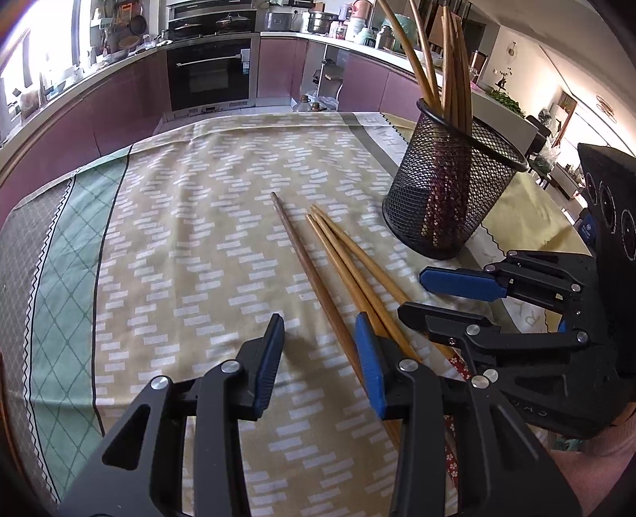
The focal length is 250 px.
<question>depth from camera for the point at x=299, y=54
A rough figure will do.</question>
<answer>162 centimeters.</answer>
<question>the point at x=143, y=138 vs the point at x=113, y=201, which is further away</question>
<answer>The point at x=143, y=138.</answer>
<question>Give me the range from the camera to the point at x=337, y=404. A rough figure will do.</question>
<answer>11 centimeters.</answer>
